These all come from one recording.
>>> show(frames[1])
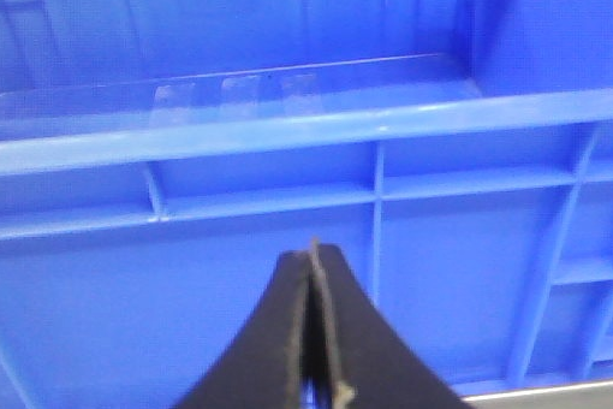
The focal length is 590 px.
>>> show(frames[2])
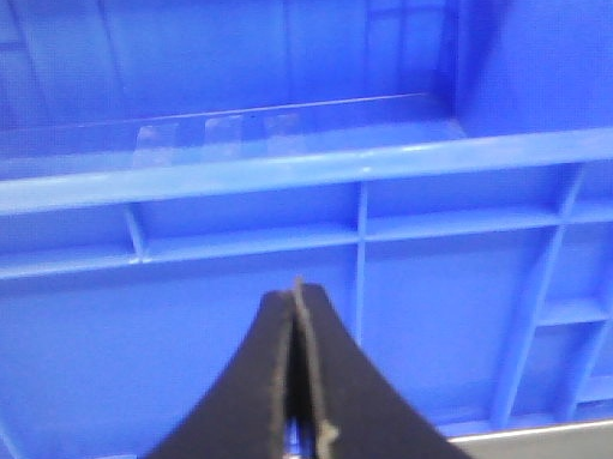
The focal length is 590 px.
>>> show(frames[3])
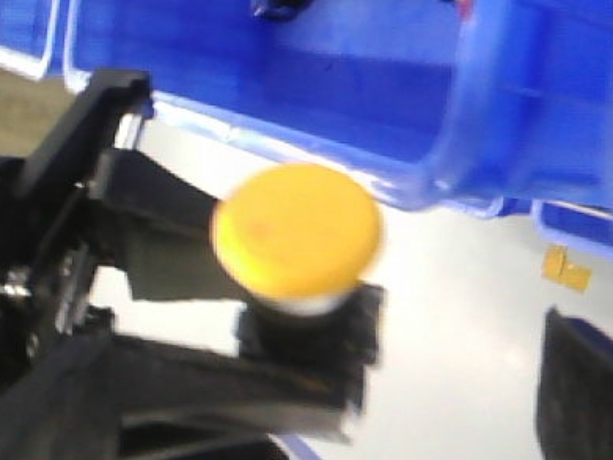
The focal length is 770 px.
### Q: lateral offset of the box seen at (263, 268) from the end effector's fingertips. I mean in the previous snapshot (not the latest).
Left by 9 mm

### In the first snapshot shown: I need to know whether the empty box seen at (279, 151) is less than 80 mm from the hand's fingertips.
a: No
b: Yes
b

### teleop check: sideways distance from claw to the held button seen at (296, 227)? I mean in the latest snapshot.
Left by 6 mm

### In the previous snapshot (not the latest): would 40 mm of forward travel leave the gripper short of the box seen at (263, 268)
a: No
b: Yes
b

